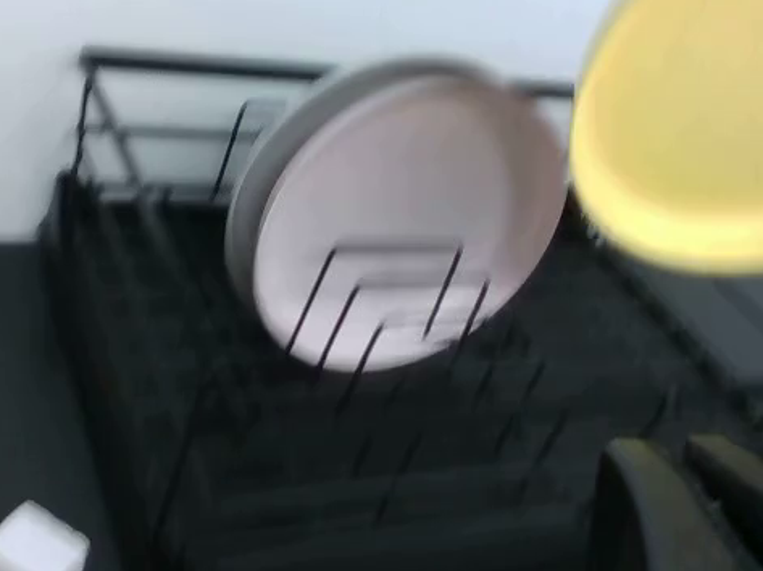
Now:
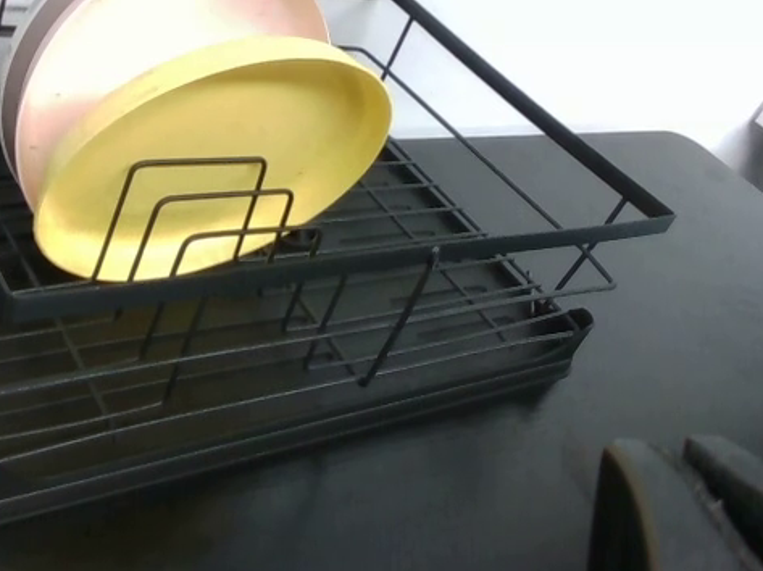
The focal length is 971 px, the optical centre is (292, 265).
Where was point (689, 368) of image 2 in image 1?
out of view
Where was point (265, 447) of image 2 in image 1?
[473, 569]
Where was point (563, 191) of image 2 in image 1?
out of view
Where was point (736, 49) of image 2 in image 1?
out of view
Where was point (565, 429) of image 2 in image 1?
out of view
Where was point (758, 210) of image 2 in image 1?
out of view
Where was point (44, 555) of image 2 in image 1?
out of view
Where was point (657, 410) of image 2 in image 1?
out of view
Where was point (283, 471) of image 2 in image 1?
out of view
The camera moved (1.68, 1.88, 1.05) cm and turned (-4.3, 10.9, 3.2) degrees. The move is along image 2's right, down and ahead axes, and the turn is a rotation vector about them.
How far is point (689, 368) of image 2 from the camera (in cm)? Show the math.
In image 1: out of view, so can't triangulate
Estimated depth ~ 71.8 cm
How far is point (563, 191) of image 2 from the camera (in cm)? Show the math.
In image 1: out of view, so can't triangulate
Estimated depth ~ 90.3 cm
